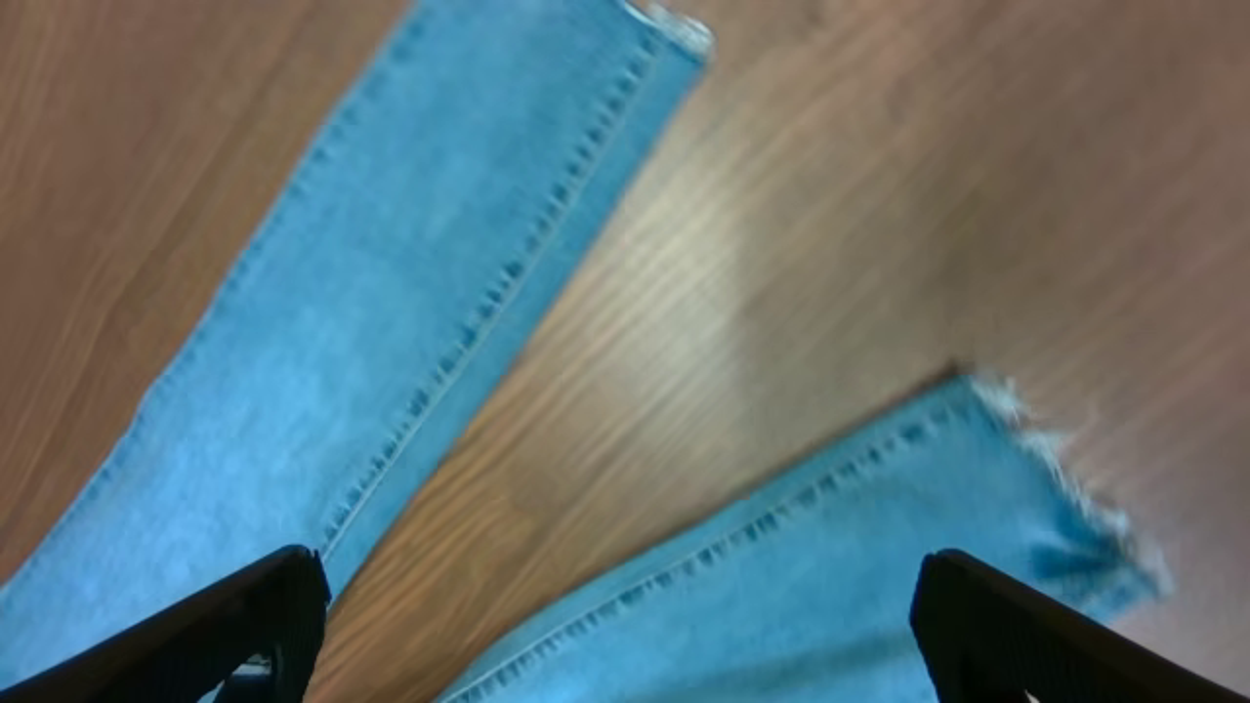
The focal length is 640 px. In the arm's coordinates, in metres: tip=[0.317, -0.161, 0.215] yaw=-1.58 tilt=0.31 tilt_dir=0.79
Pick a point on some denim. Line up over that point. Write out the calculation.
Denim: pixel (432, 225)
Where the gripper would land: (726, 328)
Error right in the picture ~ -0.156 m
Error up in the picture ~ 0.047 m
Picture right, in the arm's axes = (cos(yaw), sin(yaw)) = (cos(-1.58), sin(-1.58)) = (-0.009, -1.000)
Picture up, in the arm's axes = (-sin(yaw), cos(yaw)) = (1.000, -0.009)
Move = error right * picture right + error up * picture up = -0.156 * (-0.009, -1.000) + 0.047 * (1.000, -0.009) = (0.048, 0.156) m
Target = tip + move = (0.317, -0.161) + (0.048, 0.156) = (0.365, -0.005) m
Distance to move = sqrt(0.048**2 + 0.156**2) = 0.163 m
Already lined up (within 0.02 m)? 0.163 >= 0.02, so no
